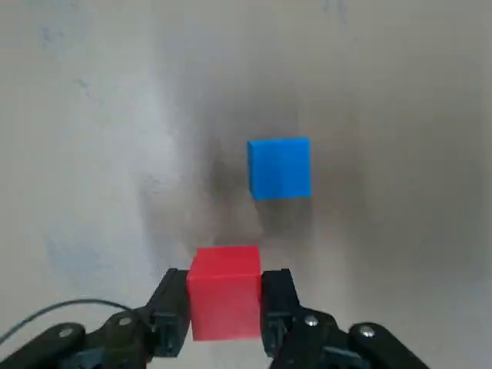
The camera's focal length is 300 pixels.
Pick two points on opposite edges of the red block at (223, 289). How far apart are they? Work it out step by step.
Actual size ≈ 4.5 cm
Edge pixels: (222, 247), (226, 339)
Size in the image = √((226 − 222)² + (339 − 247)²) = 92 px
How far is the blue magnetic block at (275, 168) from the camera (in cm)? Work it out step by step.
Actual size ≈ 3.7 cm
Edge pixels: (249, 170), (310, 167)
Size in the image = √((310 − 249)² + (170 − 167)²) = 61 px
Distance = focal length × actual size ÷ size in the image = 300 × 3.7 ÷ 61 = 18.2 cm
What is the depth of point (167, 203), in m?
0.209
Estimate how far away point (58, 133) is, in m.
0.197
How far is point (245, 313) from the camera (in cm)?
13.0
